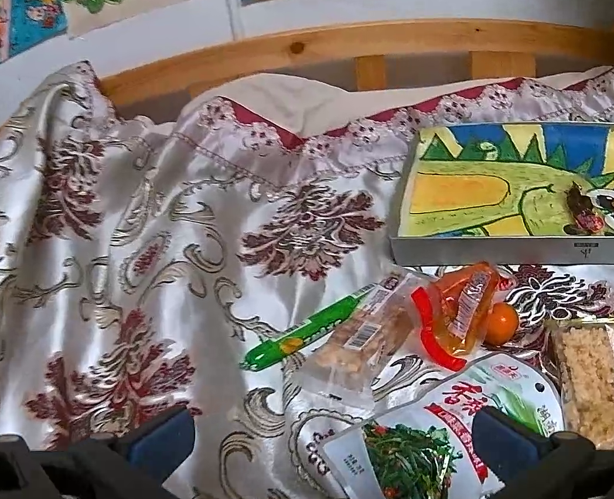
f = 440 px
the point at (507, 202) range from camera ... 45 cm
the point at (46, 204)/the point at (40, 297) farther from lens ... the point at (46, 204)
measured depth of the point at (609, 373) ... 24 cm
